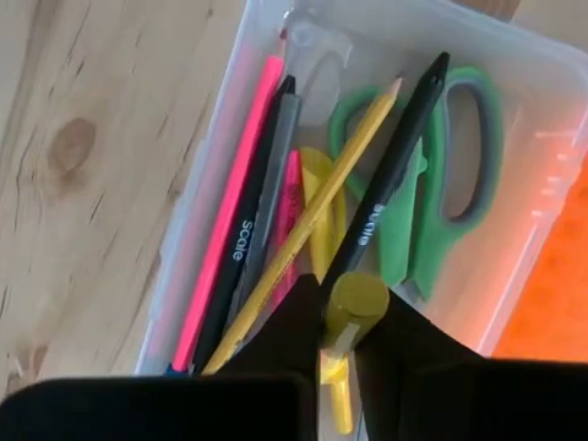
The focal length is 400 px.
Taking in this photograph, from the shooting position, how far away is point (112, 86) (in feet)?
0.568

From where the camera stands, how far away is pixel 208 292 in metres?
0.180

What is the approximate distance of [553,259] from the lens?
0.183m

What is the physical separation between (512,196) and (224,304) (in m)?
0.133

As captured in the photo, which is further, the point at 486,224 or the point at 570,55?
the point at 486,224

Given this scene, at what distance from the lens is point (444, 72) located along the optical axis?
0.516ft

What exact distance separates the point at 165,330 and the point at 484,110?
0.572ft

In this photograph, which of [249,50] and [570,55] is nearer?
[570,55]

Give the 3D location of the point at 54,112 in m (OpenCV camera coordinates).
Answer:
(-0.106, -0.048, 0.175)

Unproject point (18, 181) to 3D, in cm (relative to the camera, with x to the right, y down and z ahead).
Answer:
(-12.5, -1.8, 17.9)

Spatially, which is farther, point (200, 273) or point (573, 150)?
point (200, 273)

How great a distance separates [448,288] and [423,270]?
0.059ft

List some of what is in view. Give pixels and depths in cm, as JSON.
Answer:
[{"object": "scissors", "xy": [448, 184], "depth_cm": 17.1}, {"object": "yellow marker", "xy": [350, 304], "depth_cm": 7.9}]

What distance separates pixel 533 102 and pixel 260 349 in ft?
0.516

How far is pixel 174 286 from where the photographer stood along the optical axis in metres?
0.188

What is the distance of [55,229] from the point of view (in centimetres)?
18.3

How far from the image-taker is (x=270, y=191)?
0.167 metres

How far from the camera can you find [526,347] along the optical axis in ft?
0.625
